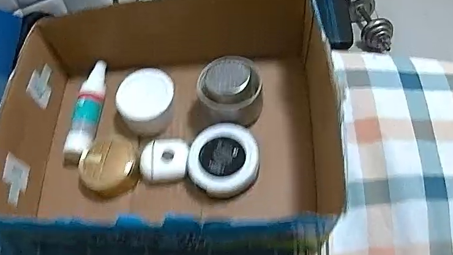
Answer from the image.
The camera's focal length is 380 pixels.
Can you tell how far the silver-lidded jar is from the camera?
(A) 37.1 centimetres (B) 17.8 centimetres (C) 8.5 centimetres
Answer:
(A) 37.1 centimetres
Confirm or deny: the silver-lidded jar is wider than 20 centimetres.
(A) No (B) Yes
Answer:
(A) No
What's the distance from my viewpoint to the box near 27,190?
(A) 19.2 centimetres (B) 40.9 centimetres
Answer:
(B) 40.9 centimetres
